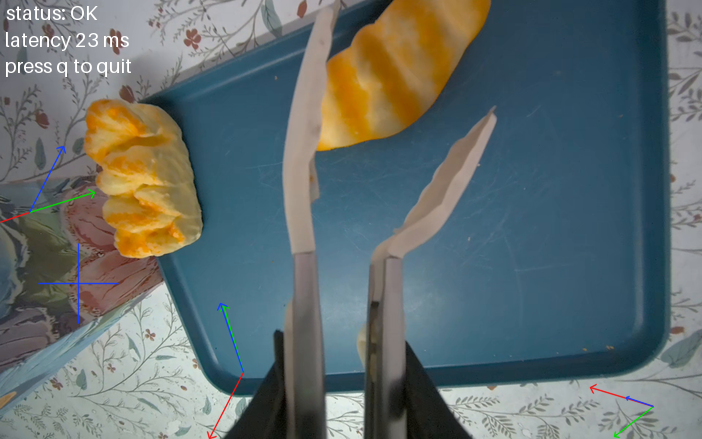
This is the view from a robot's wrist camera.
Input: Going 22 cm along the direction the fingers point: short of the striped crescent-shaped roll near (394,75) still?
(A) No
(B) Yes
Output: (A)
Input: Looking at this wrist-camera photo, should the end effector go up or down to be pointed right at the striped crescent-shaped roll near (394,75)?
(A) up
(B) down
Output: (A)
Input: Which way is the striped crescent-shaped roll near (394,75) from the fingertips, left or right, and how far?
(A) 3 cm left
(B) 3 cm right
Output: (B)
